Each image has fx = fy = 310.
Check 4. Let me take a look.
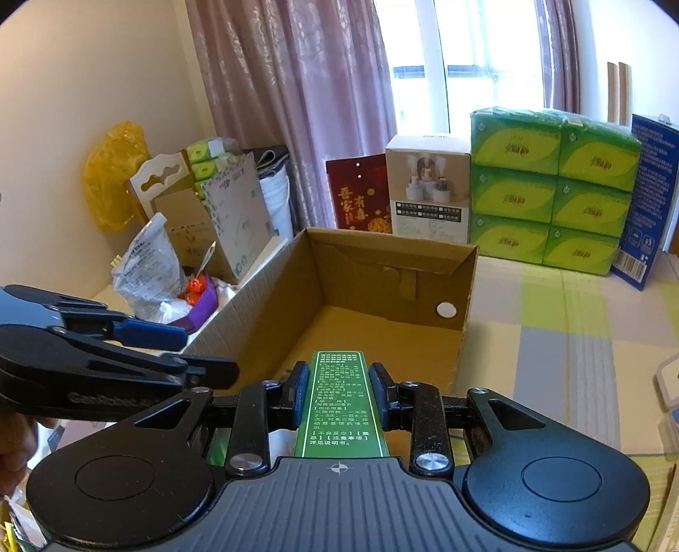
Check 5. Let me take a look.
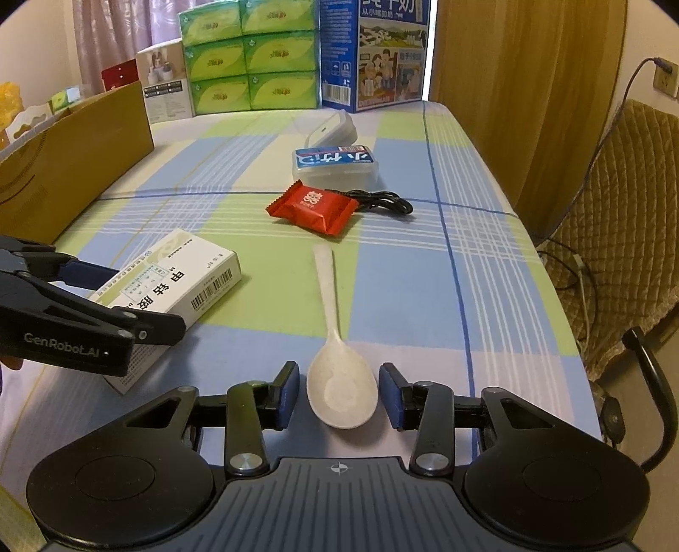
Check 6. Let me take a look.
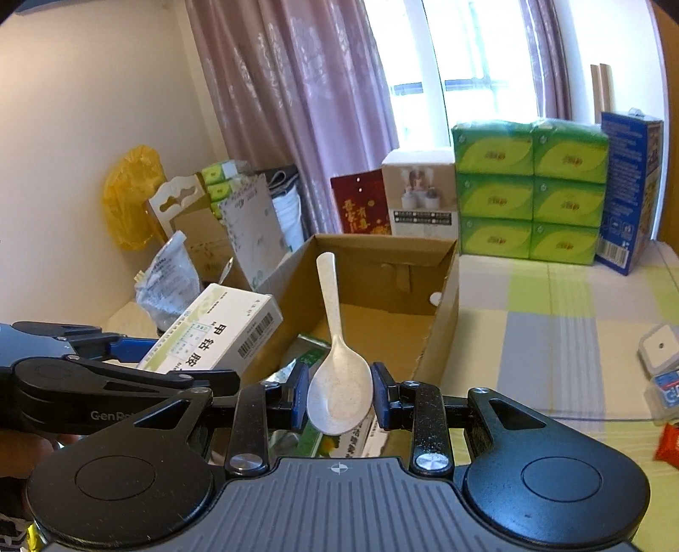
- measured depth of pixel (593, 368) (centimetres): 29.7
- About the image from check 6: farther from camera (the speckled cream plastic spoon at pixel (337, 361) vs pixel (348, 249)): pixel (348, 249)
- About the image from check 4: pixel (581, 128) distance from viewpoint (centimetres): 28.5
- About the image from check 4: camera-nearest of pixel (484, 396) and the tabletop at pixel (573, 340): pixel (484, 396)
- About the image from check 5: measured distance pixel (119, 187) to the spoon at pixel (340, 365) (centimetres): 40.9
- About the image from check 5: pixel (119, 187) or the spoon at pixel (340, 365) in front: spoon at pixel (340, 365)
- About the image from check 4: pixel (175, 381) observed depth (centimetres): 11.2
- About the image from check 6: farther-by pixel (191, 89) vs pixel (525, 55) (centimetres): 61.2
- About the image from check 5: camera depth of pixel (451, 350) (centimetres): 18.4
